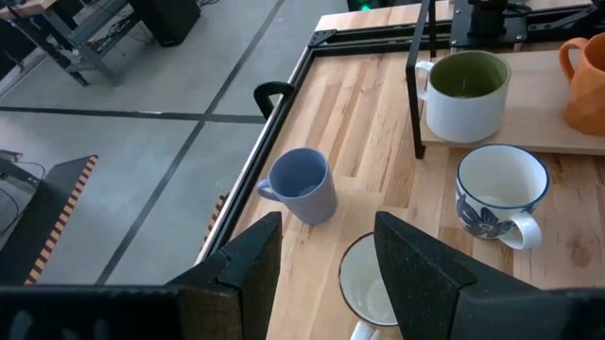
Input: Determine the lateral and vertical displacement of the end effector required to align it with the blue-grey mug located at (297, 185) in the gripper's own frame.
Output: Move the gripper 2.3 cm left and 12.7 cm down.
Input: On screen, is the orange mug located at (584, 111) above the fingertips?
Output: Yes.
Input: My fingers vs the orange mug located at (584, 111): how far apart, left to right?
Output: That's 32.7 cm right.
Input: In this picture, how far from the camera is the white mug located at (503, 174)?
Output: 35.6 cm, roughly.
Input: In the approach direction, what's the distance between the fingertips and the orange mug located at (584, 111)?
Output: About 27.4 cm.
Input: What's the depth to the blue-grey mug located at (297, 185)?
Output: It's about 47.8 cm away.
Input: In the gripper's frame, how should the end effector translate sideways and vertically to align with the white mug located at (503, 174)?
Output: Aligning the claw with the white mug located at (503, 174) in gripper coordinates takes 22.2 cm right and 6.8 cm down.
